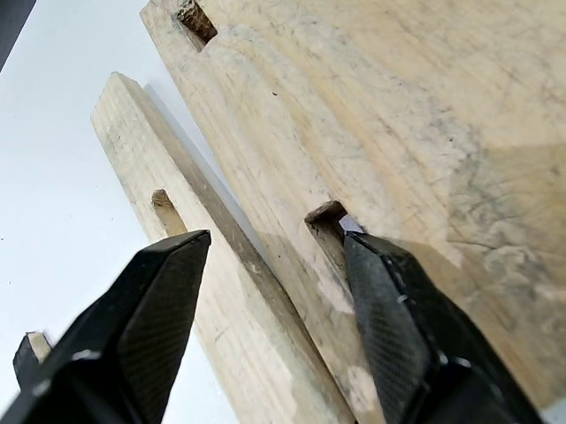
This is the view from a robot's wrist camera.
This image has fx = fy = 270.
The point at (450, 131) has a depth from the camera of 9.3 centimetres.
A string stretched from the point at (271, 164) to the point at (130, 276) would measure 7.1 centimetres.
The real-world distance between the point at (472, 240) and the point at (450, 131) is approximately 3.9 centimetres.
